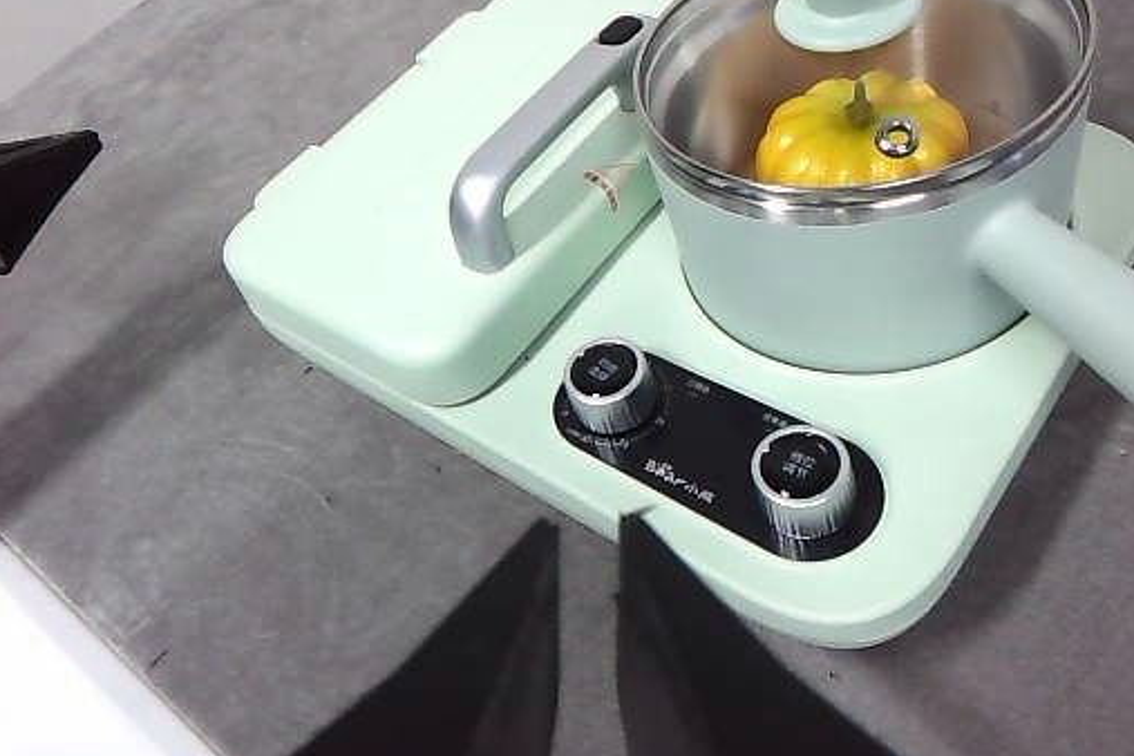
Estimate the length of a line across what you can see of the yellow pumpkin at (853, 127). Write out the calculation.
Real size ≈ 7.1 cm
Endpoints: (768, 127), (965, 127)
Apparent size = 965 - 768 = 197 px
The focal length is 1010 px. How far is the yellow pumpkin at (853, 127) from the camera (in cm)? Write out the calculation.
Distance from the camera = focal length * real size / apparent size = 1010 * 7.1 / 197 = 36.4 cm
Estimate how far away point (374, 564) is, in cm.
44.2
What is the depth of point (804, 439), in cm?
34.1
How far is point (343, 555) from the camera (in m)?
0.449
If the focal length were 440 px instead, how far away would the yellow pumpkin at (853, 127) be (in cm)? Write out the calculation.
Distance from the camera = focal length * real size / apparent size = 440 * 7.1 / 197 = 15.9 cm
